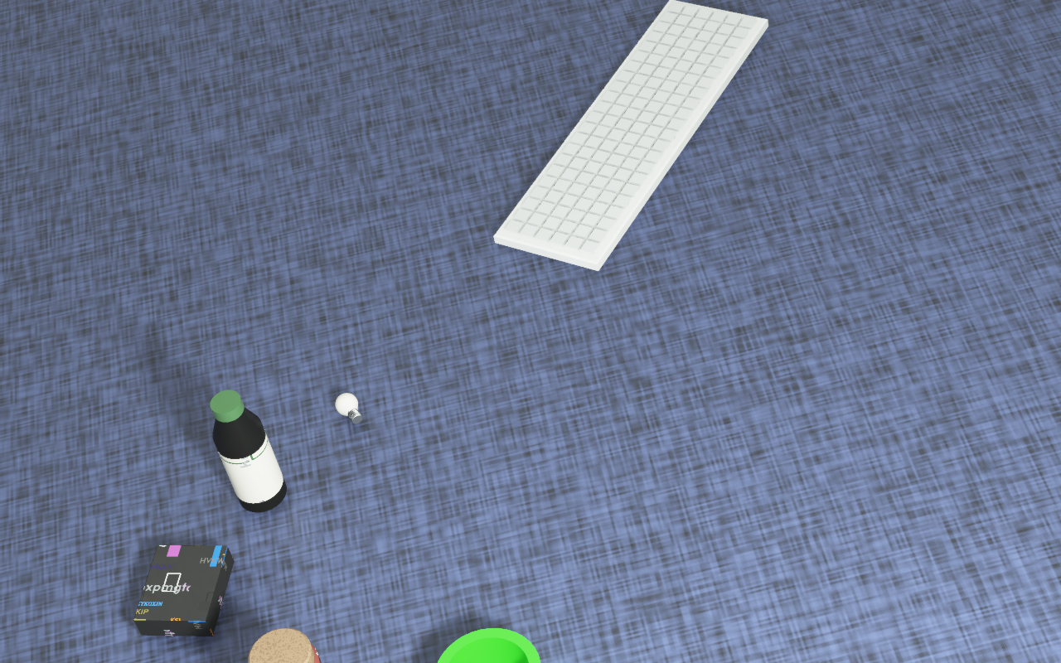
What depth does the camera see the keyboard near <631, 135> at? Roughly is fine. 2.3 metres.
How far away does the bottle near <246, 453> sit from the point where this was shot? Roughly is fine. 2.0 metres.
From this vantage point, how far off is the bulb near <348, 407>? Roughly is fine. 2.1 metres.
